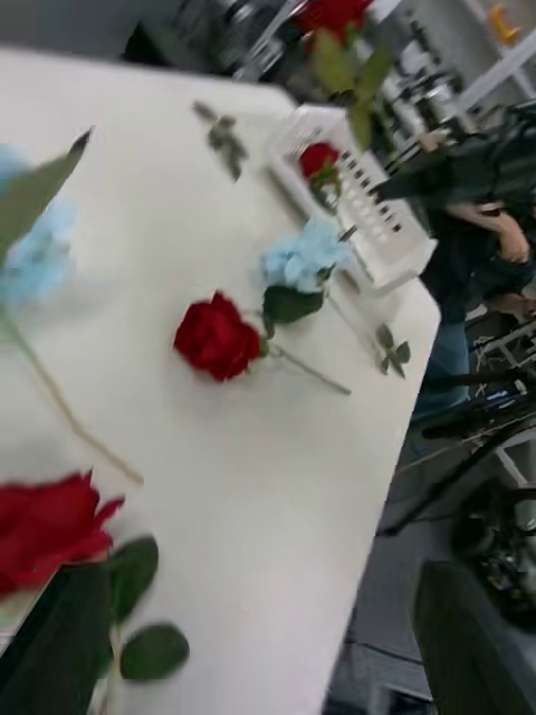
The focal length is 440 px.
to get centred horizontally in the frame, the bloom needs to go right.
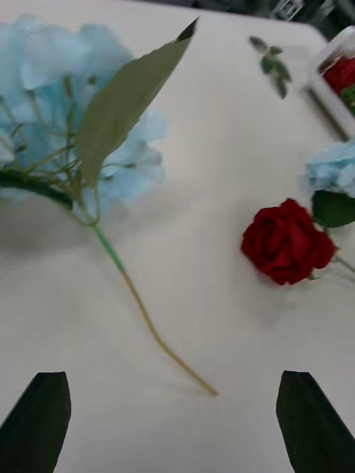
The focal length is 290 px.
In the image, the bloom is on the right.
